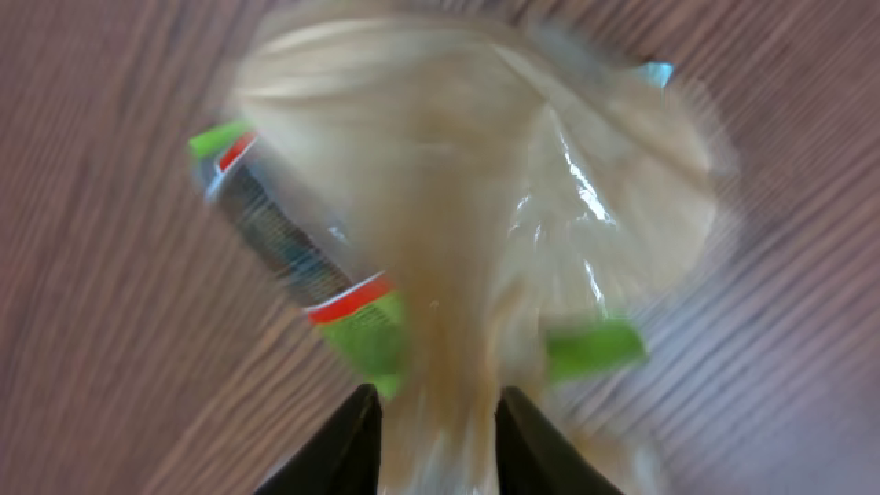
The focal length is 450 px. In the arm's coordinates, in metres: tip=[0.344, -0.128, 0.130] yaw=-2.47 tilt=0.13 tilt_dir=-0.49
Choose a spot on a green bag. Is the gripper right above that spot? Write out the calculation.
Green bag: at (360, 330)
Where the gripper would land: (451, 237)
Error right in the picture ≈ -0.047 m
Error up in the picture ≈ -0.052 m
Picture right, in the arm's axes = (cos(yaw), sin(yaw)) = (cos(-2.47), sin(-2.47)) = (-0.783, -0.622)
Picture up, in the arm's axes = (-sin(yaw), cos(yaw)) = (0.622, -0.783)
Move = error right * picture right + error up * picture up = -0.047 * (-0.783, -0.622) + (-0.052) * (0.622, -0.783) = (0.004, 0.070) m
New position = tip + move = (0.344, -0.128) + (0.004, 0.070) = (0.348, -0.058) m
Length of the move = sqrt(0.004^2 + 0.070^2) = 0.070 m
Lined up (within 0.02 m)? 0.070 >= 0.02, so no
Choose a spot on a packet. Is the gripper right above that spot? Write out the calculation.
Packet: at (468, 179)
Where the gripper would land: (451, 237)
Error right in the picture ≈ 0.008 m
Error up in the picture ≈ 0.028 m
Picture right, in the arm's axes = (cos(yaw), sin(yaw)) = (cos(-2.47), sin(-2.47)) = (-0.783, -0.622)
Picture up, in the arm's axes = (-sin(yaw), cos(yaw)) = (0.622, -0.783)
Move = error right * picture right + error up * picture up = 0.008 * (-0.783, -0.622) + 0.028 * (0.622, -0.783) = (0.011, -0.027) m
New position = tip + move = (0.344, -0.128) + (0.011, -0.027) = (0.355, -0.155) m
Length of the move = sqrt(0.011^2 + (-0.027)^2) = 0.029 m
Lined up (within 0.02 m)? 0.029 >= 0.02, so no
